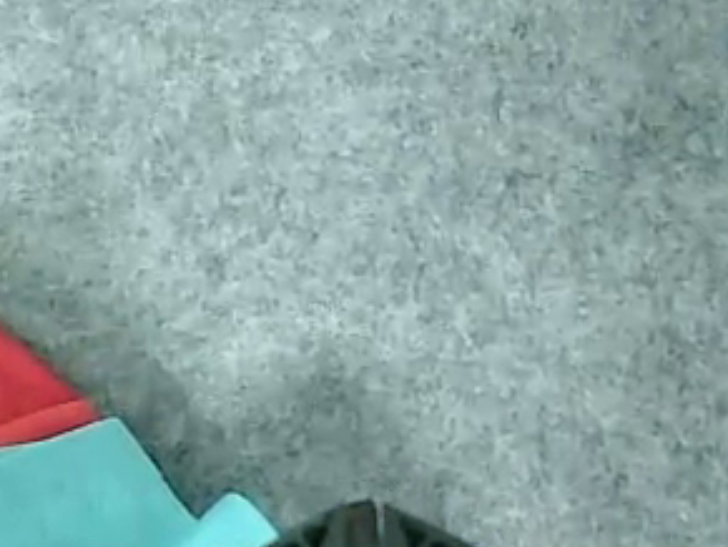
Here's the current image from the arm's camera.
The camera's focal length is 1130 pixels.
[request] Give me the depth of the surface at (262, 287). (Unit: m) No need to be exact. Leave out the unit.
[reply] 0.26
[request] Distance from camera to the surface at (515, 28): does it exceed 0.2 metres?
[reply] yes
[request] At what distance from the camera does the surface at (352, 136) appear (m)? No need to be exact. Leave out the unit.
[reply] 0.26
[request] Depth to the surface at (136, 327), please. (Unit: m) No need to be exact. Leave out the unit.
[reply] 0.27
